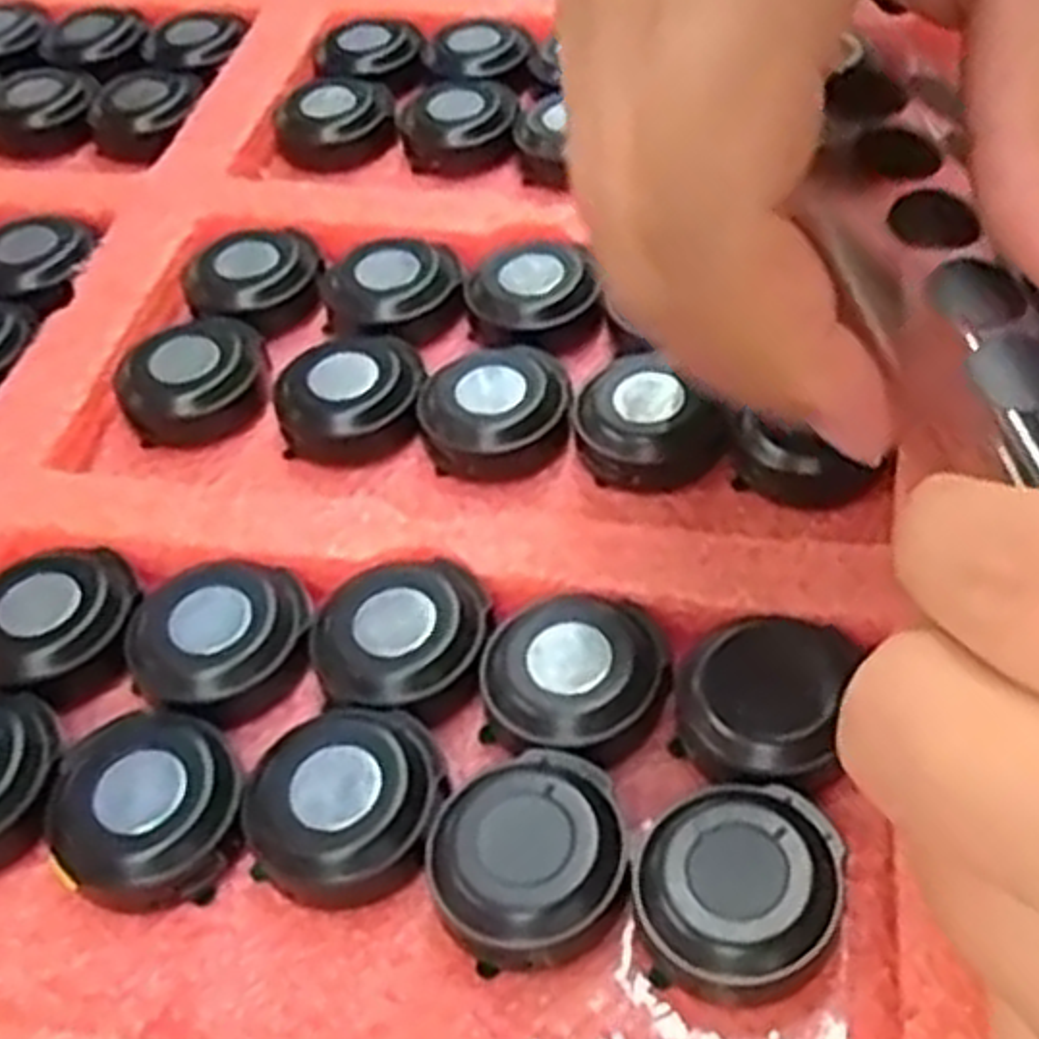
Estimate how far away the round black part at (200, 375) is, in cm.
26.8
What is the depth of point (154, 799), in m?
0.195
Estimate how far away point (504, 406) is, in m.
0.248
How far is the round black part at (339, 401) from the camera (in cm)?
26.0
